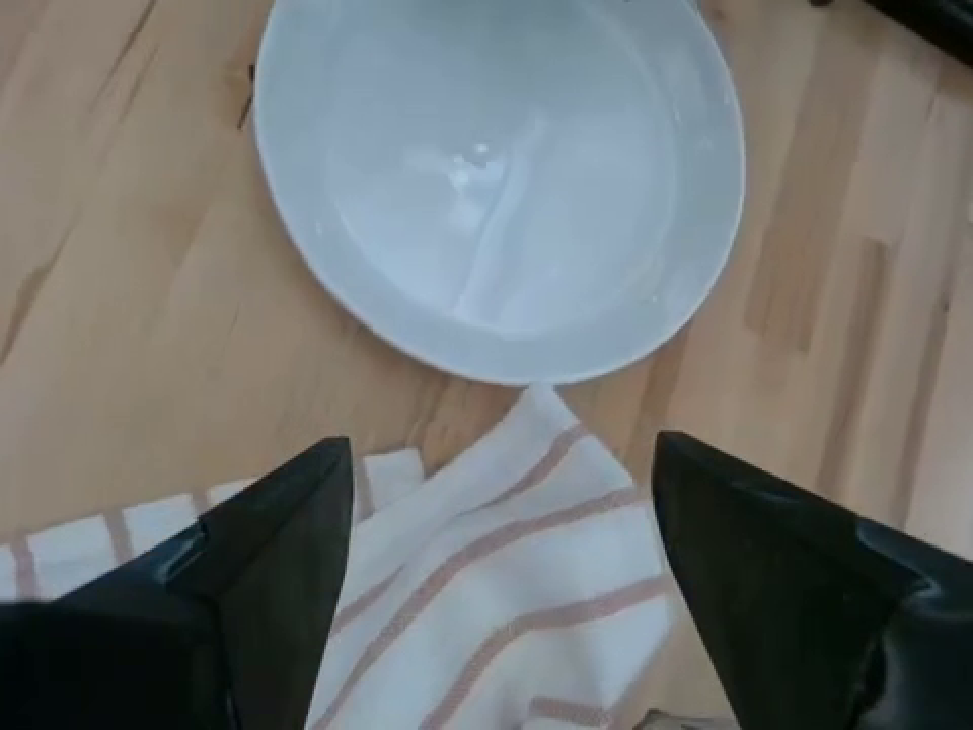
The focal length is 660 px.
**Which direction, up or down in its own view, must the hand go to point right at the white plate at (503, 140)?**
Looks like up.

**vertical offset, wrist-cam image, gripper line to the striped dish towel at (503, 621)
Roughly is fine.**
Shift 4 inches down to line up.

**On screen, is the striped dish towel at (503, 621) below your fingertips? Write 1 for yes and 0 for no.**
1.

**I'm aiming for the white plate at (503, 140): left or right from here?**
The answer is right.

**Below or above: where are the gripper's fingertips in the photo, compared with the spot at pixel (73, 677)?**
In the photo, the gripper's fingertips are above the spot at pixel (73, 677).

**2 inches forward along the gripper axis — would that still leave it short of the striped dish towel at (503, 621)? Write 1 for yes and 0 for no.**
1

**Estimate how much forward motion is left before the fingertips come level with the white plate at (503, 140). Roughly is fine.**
Close to 9 inches.

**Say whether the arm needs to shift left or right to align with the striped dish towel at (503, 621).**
Right, I think.

